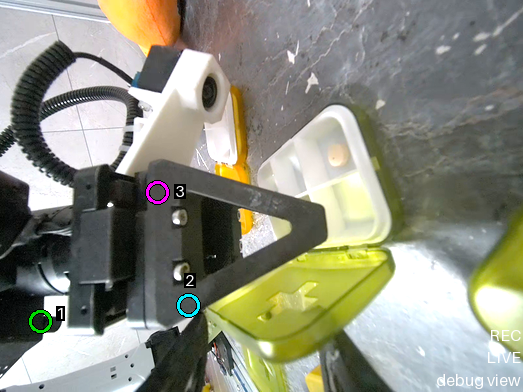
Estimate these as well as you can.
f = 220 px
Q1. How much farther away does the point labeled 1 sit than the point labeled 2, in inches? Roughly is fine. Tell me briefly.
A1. It's 2 inches farther away.

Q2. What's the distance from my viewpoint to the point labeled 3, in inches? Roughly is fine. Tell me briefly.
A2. The depth is 4 inches.

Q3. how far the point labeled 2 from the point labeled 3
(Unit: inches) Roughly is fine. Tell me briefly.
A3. 2 inches

